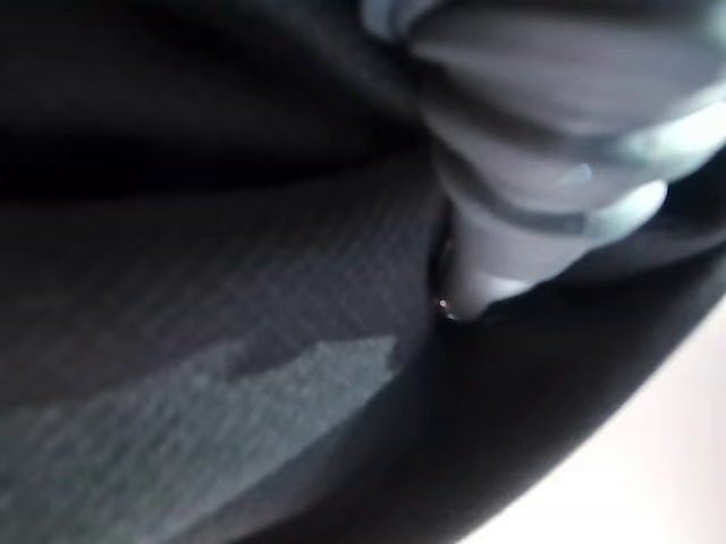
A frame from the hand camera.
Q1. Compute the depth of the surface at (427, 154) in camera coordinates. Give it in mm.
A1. The estimated depth of the surface at (427, 154) from the camera is 81 millimeters.

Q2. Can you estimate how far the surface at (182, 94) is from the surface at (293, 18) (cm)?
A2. The direct distance between the surface at (293, 18) and the surface at (182, 94) works out to 2.7 centimeters.

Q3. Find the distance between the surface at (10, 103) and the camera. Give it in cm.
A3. The camera sees the surface at (10, 103) at a depth of 5.0 centimeters.

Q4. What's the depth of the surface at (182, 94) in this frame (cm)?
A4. The estimated depth of the surface at (182, 94) from the camera is 6.8 centimeters.

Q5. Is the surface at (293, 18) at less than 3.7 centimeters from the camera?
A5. Nope.

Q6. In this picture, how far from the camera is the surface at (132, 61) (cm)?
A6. The surface at (132, 61) lies at roughly 6.5 centimeters from the camera.

